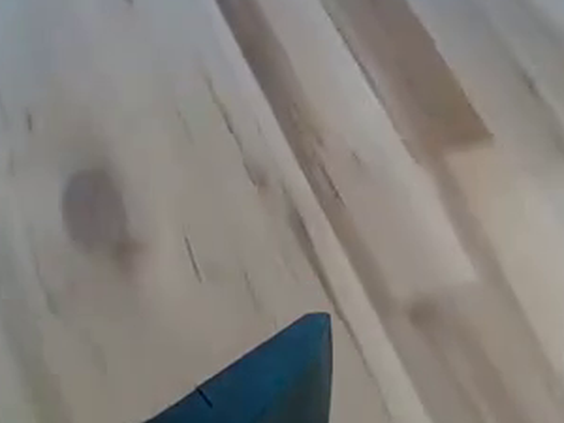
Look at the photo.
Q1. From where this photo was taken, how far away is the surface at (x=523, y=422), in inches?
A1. Roughly 7.2 in

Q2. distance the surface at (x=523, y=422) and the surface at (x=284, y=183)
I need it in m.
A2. Roughly 0.110 m

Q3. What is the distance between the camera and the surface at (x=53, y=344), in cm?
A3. Roughly 16.6 cm

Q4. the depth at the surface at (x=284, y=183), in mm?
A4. Roughly 207 mm

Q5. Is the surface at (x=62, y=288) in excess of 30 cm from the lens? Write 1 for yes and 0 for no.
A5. 0

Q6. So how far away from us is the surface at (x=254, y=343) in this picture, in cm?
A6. Roughly 17.7 cm

